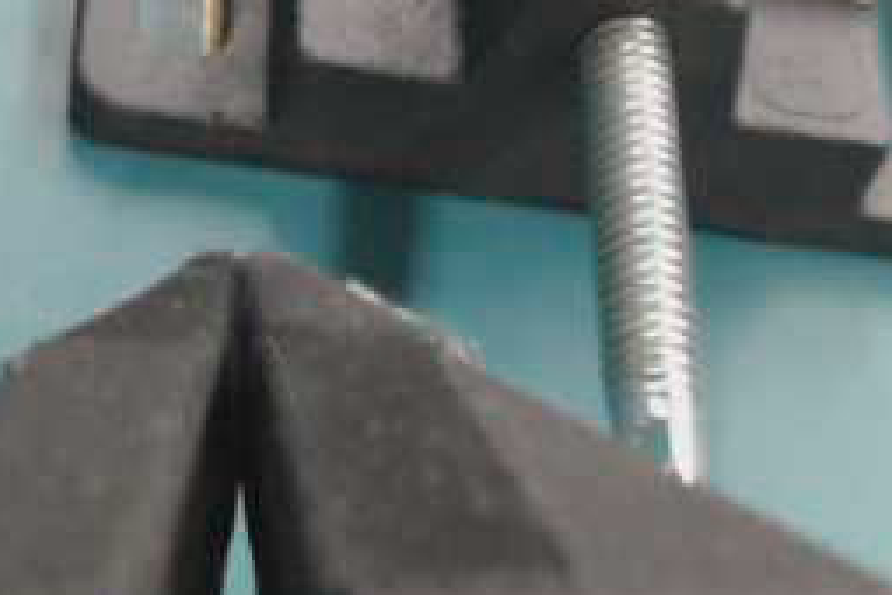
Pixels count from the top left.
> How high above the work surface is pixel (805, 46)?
2.9 cm
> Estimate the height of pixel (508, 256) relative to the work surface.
0.0 cm
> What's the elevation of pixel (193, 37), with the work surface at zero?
0.0 cm
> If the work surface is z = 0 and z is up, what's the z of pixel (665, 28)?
4.6 cm
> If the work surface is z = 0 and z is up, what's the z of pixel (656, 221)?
4.7 cm
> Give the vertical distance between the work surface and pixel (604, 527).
21.0 cm
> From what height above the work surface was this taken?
27.3 cm
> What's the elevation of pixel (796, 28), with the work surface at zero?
2.9 cm
